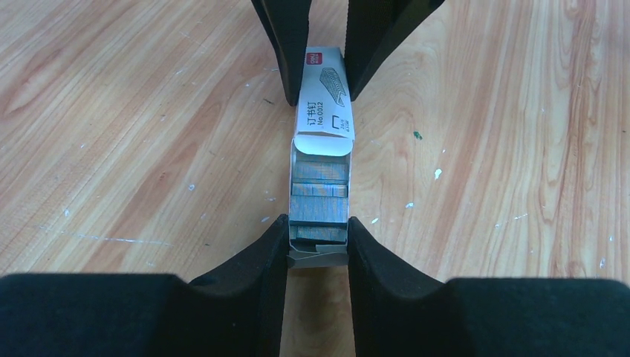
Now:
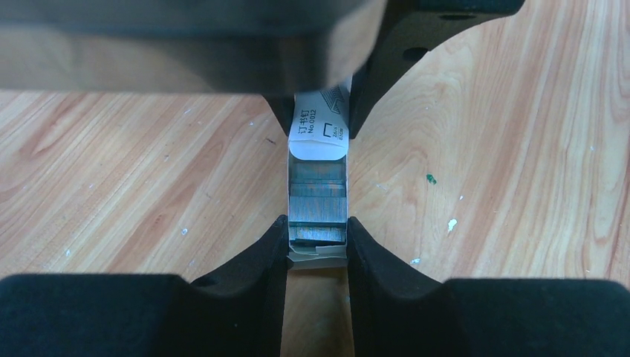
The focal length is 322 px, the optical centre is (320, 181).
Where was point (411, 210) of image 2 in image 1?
[403, 162]
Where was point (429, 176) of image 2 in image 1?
[415, 133]
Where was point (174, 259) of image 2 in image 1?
[185, 213]
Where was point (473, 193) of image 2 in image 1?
[453, 147]
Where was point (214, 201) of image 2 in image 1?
[218, 158]
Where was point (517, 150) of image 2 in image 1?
[486, 111]
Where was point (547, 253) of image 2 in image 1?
[514, 194]
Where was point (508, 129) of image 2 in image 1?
[478, 93]
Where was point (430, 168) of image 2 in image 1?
[416, 126]
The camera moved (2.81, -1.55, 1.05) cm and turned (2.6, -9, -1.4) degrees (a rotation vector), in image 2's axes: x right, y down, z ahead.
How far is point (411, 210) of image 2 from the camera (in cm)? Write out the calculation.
Same point in image 1: (403, 162)
Lens distortion: small
Without the rotation = (403, 162) rotated by (-2.6, 9, 1.4) degrees = (460, 179)
Disparity in x = 460 - 411 = 49 px
Pixels from centre = 460 - 320 = 140 px
Depth = (focal length · move right - pixels from centre · move ahead) / disparity = (322 · 2.81 - 140 · 1.05) / 49 = (904.82 - 147) / 49 = 757.82 / 49 = 15.5 cm
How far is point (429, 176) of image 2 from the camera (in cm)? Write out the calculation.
Same point in image 1: (415, 133)
Lens distortion: small
Without the rotation = (415, 133) rotated by (-2.6, 9, 1.4) degrees = (473, 148)
Disparity in x = 473 - 429 = 44 px
Pixels from centre = 473 - 320 = 153 px
Depth = (focal length · move right - pixels from centre · move ahead) / disparity = (322 · 2.81 - 153 · 1.05) / 44 = (904.82 - 160.65) / 44 = 744.17 / 44 = 16.9 cm
